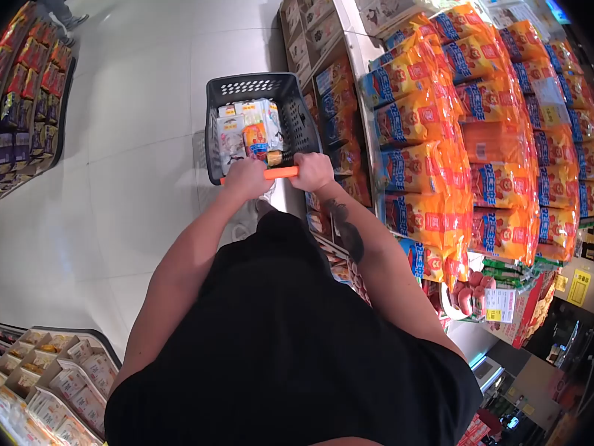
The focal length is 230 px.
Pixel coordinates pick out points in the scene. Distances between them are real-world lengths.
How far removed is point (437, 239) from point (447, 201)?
0.316 ft

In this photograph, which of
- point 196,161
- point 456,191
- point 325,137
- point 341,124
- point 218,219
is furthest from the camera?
point 196,161

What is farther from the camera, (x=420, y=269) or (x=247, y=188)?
(x=420, y=269)

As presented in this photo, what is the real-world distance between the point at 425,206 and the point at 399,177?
108 mm

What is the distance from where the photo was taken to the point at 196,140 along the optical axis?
4.024ft

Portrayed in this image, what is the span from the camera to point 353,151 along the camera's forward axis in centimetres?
76.0

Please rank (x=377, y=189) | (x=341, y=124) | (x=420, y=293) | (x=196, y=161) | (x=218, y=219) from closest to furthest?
(x=420, y=293), (x=218, y=219), (x=377, y=189), (x=341, y=124), (x=196, y=161)

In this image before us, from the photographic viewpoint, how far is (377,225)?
0.389m

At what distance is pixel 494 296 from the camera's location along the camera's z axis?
41.6 cm

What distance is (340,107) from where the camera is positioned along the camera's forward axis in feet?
2.515

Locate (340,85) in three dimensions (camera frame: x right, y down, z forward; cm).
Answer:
(16.9, -52.7, 74.7)

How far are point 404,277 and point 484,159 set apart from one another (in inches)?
17.51

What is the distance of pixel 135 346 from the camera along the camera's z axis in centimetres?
19.1

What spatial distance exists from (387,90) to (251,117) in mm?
718

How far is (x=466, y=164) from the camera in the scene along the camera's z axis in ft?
1.537

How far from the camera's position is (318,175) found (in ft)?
1.668

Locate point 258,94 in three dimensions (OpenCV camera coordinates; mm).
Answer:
(-186, -637, 984)

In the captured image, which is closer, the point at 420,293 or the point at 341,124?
the point at 420,293

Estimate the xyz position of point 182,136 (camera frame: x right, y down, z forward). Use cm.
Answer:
(-67.2, -52.0, 115.7)

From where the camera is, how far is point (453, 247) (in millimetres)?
484

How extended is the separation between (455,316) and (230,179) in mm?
794

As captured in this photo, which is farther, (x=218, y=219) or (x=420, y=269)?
(x=420, y=269)

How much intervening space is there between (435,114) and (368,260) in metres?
0.381
